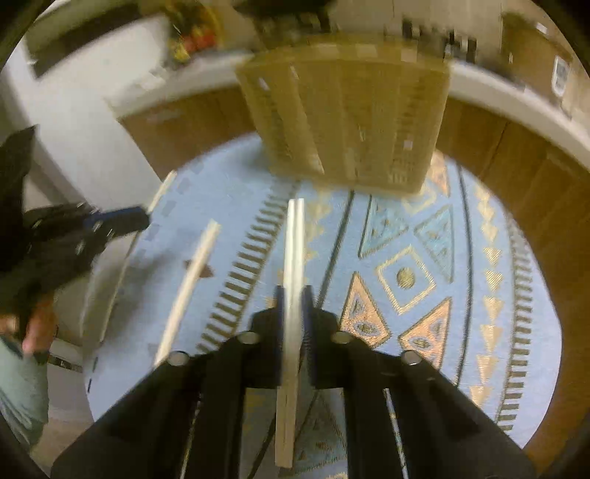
Q1. dist the spot at pixel (x=249, y=272) to the spot at pixel (x=242, y=48) in centimetres? Return JSON.
A1. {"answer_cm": 46.5}

Q2. dist the blue patterned cloth near (x=424, y=240) to the spot at pixel (x=391, y=96) in centimetres? Return JSON.
A2. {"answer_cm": 12.7}

Q3. dist the spot at pixel (x=230, y=161) to the spot at pixel (x=288, y=261) in centimetres? Return JSON.
A3. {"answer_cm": 21.9}

Q4. dist the spot at pixel (x=137, y=133) to the spot at pixel (x=220, y=90) in centimetres? Return JSON.
A4. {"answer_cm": 37.5}

